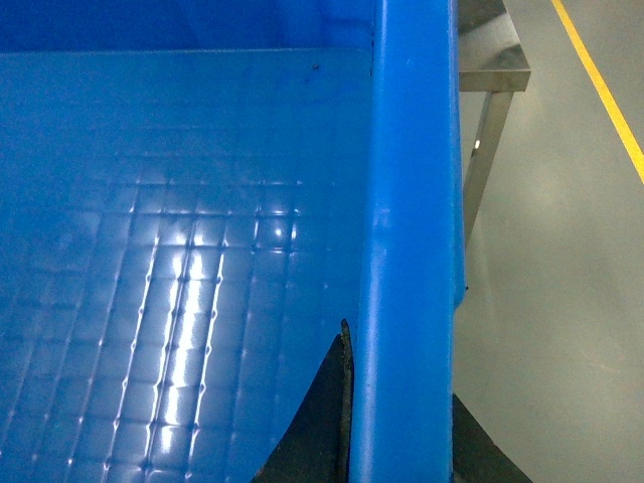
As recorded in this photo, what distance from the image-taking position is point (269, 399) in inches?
8.85

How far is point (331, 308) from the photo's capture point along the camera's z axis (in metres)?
0.25

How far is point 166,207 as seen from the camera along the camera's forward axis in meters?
0.25

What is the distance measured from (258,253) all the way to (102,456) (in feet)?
0.47

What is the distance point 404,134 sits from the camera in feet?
0.24

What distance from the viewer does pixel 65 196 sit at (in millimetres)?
268

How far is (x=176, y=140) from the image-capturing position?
0.898 ft

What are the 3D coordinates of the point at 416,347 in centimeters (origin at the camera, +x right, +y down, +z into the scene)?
(1.4, 1.6, 6.6)

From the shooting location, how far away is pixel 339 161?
0.25 meters

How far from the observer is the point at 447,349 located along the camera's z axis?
6.6 centimetres

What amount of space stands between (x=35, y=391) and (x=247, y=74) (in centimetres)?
24.2

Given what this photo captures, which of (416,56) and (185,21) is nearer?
(416,56)

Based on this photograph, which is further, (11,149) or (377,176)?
(11,149)

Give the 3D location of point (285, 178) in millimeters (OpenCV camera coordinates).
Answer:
(-28, -45, 254)

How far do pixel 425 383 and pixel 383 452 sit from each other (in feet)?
0.04

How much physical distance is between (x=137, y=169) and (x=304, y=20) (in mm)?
155

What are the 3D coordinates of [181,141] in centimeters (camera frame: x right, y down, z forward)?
(-10.0, -7.4, 27.3)

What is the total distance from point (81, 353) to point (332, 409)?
217 millimetres

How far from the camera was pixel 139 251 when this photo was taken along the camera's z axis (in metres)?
0.24

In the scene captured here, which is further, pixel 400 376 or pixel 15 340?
pixel 15 340

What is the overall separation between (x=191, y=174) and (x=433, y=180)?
8.78 inches
